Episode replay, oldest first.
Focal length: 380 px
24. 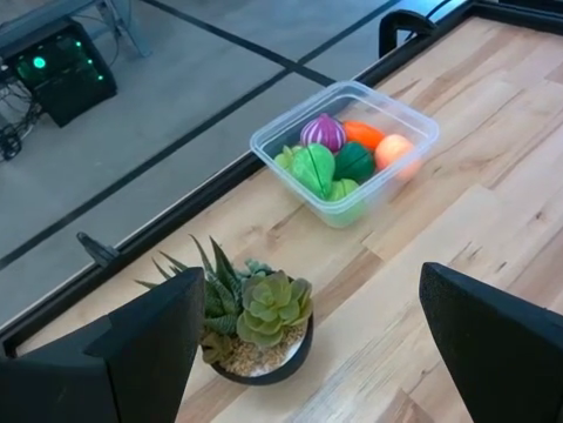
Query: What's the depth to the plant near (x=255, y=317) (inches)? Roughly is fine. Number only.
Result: 12
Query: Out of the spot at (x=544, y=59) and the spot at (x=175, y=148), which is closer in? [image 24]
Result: spot at (x=544, y=59)
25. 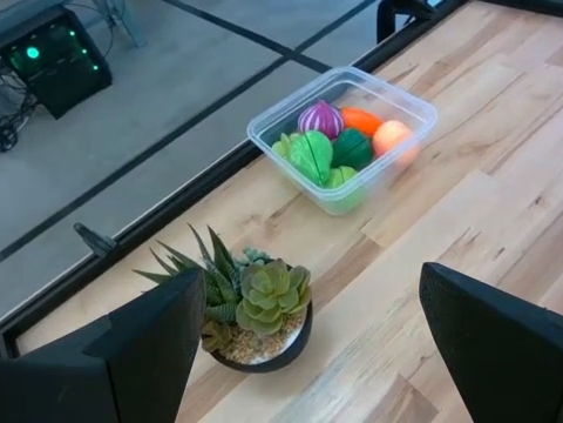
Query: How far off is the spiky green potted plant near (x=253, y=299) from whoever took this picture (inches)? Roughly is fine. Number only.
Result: 12
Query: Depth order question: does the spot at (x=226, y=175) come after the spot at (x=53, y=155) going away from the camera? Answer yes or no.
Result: no
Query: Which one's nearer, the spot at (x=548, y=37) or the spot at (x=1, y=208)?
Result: spot at (x=548, y=37)
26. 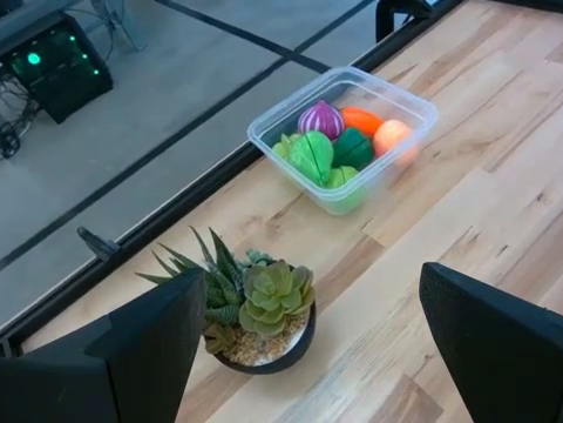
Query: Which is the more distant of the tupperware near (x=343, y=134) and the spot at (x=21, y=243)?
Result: spot at (x=21, y=243)
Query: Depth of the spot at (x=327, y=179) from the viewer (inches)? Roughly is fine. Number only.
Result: 16
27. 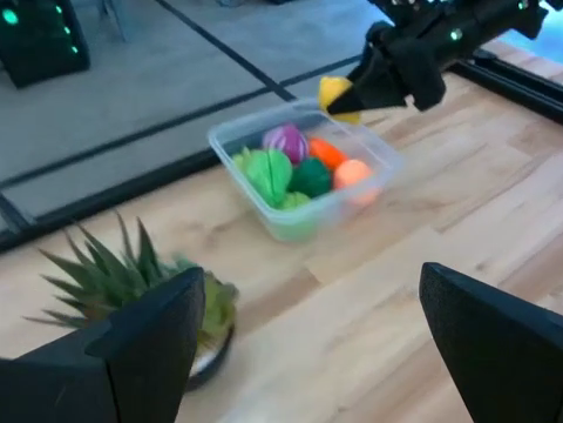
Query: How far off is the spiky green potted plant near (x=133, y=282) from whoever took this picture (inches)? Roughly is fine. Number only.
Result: 11
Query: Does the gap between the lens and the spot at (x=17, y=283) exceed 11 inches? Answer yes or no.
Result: yes
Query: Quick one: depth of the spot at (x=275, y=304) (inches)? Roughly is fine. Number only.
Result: 14
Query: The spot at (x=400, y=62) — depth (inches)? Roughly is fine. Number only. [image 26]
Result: 23
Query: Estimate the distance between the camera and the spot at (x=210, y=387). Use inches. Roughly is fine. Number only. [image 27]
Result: 12
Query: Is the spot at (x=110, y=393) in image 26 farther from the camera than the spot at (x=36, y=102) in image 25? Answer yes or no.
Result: no
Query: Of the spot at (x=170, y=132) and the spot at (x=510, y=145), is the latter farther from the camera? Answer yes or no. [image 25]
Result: no
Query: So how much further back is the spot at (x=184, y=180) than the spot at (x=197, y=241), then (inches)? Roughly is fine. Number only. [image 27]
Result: 3
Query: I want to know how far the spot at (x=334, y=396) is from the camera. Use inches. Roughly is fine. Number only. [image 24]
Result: 13
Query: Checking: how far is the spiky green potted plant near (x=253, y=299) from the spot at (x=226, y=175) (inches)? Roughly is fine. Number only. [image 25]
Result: 10
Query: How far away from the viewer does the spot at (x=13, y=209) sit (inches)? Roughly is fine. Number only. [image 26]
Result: 81
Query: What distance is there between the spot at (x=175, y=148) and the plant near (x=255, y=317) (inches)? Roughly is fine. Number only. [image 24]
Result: 75
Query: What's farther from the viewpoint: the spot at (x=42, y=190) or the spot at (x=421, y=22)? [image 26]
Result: spot at (x=42, y=190)
